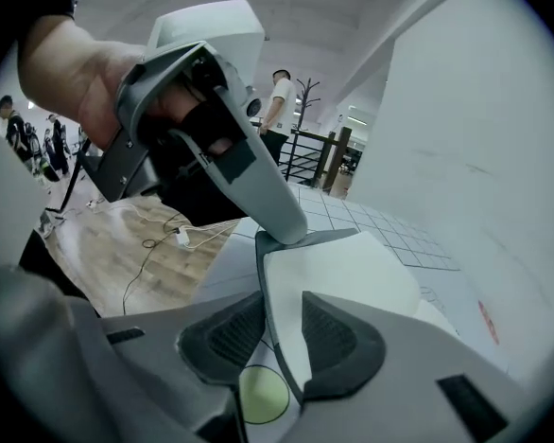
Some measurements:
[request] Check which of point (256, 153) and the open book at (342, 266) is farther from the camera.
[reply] open book at (342, 266)
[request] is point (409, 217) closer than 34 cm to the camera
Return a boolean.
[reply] False
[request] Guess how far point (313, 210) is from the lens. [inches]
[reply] 12.5
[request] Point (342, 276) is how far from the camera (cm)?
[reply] 15.8
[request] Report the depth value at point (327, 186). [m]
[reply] 2.616
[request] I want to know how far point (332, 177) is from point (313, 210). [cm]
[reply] 250.6
